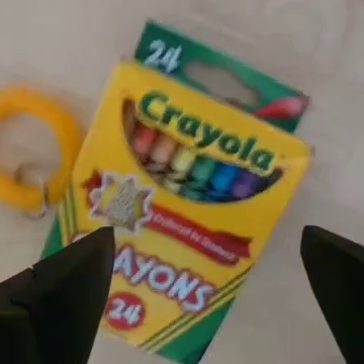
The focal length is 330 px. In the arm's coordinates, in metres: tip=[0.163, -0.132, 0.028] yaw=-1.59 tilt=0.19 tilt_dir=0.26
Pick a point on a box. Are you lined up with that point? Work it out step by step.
Box: pixel (189, 192)
Going straight down, the gripper lands at: (205, 227)
Gap right in the picture ~ -0.006 m
Gap up in the picture ~ 0.013 m
Picture right, in the arm's axes = (cos(yaw), sin(yaw)) = (cos(-1.59), sin(-1.59)) = (-0.019, -1.000)
Picture up, in the arm's axes = (-sin(yaw), cos(yaw)) = (1.000, -0.019)
Move = gap right * picture right + gap up * picture up = -0.006 * (-0.019, -1.000) + 0.013 * (1.000, -0.019) = (0.013, 0.006) m
Target = tip + move = (0.163, -0.132) + (0.013, 0.006) = (0.176, -0.126) m
Distance to move = sqrt(0.013**2 + 0.006**2) = 0.014 m
Lined up (within 0.02 m)? 0.014 < 0.02, so yes
